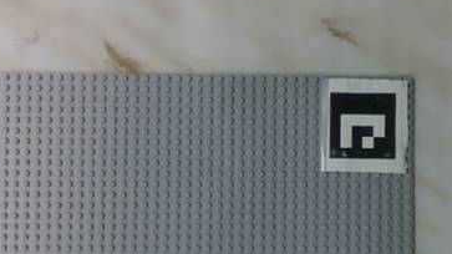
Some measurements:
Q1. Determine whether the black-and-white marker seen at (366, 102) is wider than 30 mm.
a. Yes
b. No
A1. a.

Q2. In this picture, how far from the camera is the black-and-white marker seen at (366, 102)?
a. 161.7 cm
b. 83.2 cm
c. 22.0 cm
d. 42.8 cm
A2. d.

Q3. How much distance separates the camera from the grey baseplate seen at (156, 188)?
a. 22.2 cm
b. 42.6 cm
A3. b.

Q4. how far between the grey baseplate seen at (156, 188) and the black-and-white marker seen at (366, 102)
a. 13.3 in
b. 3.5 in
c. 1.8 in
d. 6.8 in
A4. d.

